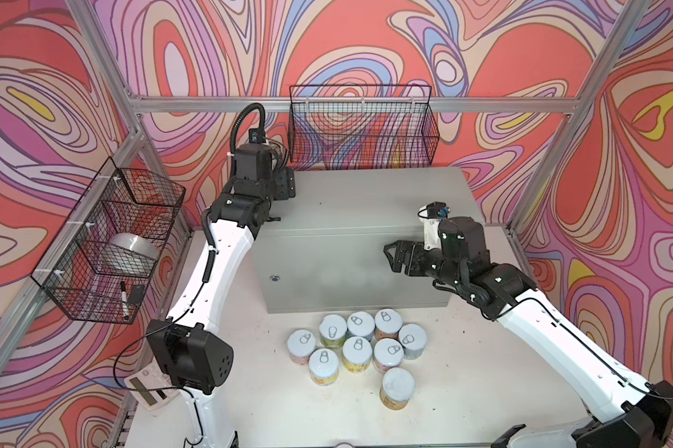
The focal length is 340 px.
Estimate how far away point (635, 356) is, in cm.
76.9
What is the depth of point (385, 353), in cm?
87.1
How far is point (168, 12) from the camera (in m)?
0.775
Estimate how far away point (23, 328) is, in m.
0.578
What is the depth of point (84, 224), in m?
0.711
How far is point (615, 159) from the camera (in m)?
0.827
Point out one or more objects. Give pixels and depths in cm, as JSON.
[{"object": "yellow can pull tab", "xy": [323, 365], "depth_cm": 85.4}, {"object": "green can pull tab", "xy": [332, 328], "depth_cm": 91.2}, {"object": "pink can", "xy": [300, 343], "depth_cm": 89.1}, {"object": "orange pink can pull tab", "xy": [386, 320], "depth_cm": 93.0}, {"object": "teal can", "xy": [413, 338], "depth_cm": 90.0}, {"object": "teal can pull tab", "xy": [360, 323], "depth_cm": 92.5}]
